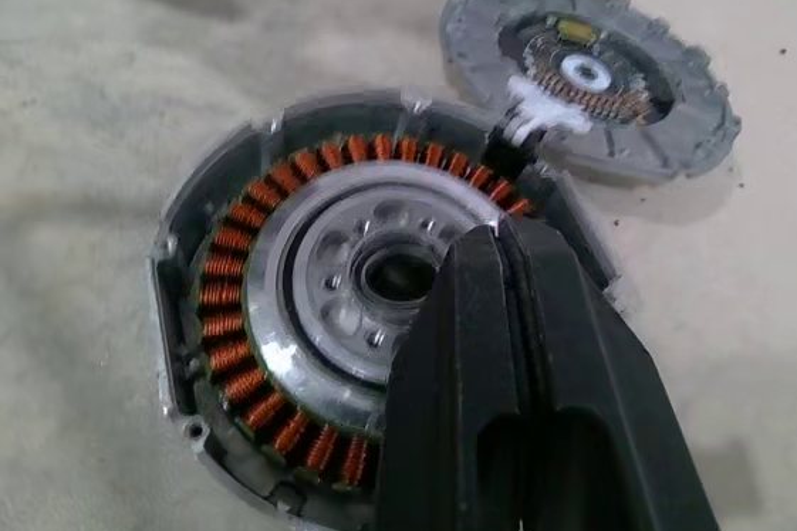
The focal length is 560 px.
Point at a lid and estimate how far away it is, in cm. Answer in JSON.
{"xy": [590, 70], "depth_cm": 17.2}
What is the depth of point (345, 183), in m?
0.125
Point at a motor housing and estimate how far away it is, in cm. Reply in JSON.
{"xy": [249, 286], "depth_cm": 10.7}
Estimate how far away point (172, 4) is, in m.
0.174
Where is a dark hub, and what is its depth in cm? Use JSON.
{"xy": [391, 277], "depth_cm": 11.7}
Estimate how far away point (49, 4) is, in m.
0.163
